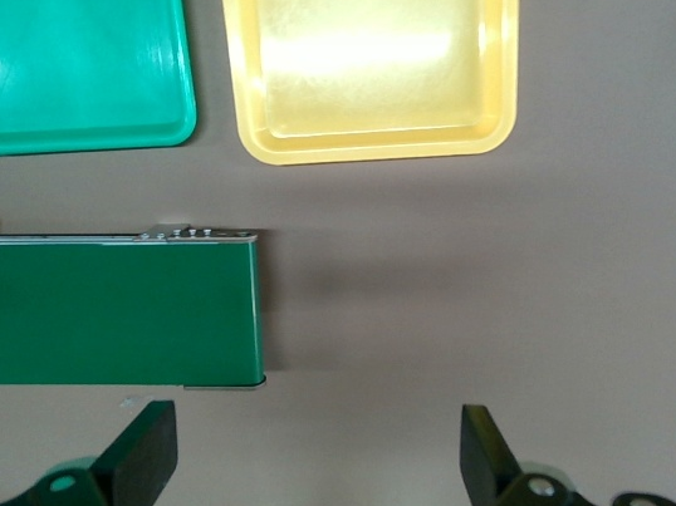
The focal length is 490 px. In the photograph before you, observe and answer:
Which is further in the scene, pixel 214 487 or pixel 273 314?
pixel 214 487

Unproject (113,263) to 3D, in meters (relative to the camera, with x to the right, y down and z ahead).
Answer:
(-0.212, 0.009, 0.467)

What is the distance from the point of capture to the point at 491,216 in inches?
19.73

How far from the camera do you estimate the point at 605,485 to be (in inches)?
23.13

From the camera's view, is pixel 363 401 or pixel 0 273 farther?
pixel 363 401

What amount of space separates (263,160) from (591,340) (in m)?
0.408

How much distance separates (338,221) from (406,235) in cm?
7.3

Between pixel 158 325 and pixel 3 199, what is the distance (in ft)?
0.745

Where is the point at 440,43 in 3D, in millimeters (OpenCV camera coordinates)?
(98, -201, 456)

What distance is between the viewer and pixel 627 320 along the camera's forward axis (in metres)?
0.526

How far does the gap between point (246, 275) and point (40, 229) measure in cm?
24.9

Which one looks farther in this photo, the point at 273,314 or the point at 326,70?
the point at 273,314

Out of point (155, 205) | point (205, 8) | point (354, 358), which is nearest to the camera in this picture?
point (205, 8)

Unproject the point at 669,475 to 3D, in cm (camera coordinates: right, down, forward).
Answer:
(40.3, 27.1, 57.9)

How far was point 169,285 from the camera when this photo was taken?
470 millimetres

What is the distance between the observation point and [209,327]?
481 mm

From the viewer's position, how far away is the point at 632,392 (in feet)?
1.806

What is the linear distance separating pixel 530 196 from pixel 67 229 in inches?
19.42

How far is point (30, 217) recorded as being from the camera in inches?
20.84

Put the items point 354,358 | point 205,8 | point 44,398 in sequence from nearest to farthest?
point 205,8 < point 354,358 < point 44,398

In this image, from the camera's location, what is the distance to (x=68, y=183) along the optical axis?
0.516 metres

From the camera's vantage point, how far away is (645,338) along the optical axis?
1.743ft

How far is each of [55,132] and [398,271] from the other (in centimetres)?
38.0
